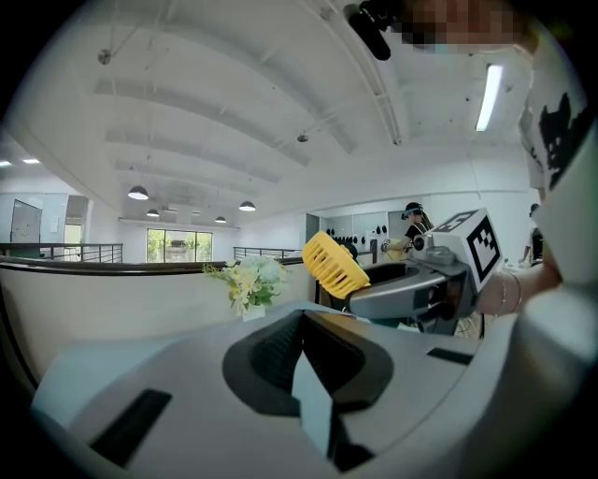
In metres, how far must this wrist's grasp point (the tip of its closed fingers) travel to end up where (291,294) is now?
0.82

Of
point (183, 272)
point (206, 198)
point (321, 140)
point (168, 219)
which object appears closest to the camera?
point (183, 272)

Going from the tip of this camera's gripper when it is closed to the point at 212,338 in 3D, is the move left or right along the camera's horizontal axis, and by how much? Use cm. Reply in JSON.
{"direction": "left", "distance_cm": 33.1}

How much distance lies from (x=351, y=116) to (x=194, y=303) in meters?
3.48

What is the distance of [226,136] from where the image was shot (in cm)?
266.9

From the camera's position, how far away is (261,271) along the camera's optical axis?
12.70 inches

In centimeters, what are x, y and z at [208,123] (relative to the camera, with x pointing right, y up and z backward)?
(-195.0, 253.2, -218.8)

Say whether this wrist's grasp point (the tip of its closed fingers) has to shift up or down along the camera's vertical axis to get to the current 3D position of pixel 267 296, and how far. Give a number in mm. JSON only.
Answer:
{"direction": "down", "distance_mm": 90}

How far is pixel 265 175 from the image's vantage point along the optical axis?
14.532ft

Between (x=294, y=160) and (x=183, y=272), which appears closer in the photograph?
(x=183, y=272)

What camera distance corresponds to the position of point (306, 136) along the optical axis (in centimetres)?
206.1

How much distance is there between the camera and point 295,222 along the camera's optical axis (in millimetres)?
4772

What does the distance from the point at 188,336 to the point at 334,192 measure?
3743mm

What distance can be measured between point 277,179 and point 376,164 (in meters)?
3.30

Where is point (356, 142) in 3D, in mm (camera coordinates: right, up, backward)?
(1392, 2405, -2912)

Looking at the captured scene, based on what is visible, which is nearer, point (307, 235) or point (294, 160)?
point (294, 160)

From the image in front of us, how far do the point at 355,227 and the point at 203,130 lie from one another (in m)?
5.25

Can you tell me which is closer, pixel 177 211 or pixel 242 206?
pixel 242 206

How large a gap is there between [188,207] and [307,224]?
15.715 ft

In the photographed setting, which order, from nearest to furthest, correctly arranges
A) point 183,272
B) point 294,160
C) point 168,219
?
point 183,272, point 294,160, point 168,219

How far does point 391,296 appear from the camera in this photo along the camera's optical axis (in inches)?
4.10

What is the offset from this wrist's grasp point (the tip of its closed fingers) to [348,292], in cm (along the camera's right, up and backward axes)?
(3.8, 0.5, -1.4)

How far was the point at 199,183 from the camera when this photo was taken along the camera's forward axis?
4064 mm

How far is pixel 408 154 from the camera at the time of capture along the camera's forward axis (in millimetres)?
2335

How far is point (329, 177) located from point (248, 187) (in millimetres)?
3182

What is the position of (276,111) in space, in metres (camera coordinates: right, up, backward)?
(-0.459, 2.521, -2.169)

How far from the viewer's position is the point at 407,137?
7.031ft
